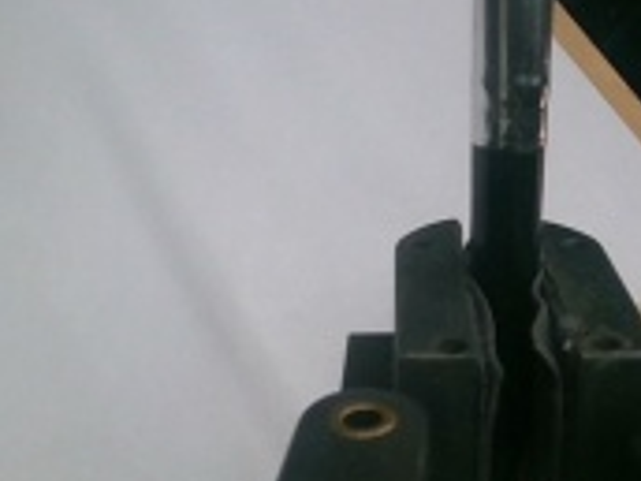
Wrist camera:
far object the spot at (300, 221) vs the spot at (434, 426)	The spot at (300, 221).
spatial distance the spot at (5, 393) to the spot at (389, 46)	23 cm.
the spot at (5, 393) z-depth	18 cm.
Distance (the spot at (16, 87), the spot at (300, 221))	9 cm.
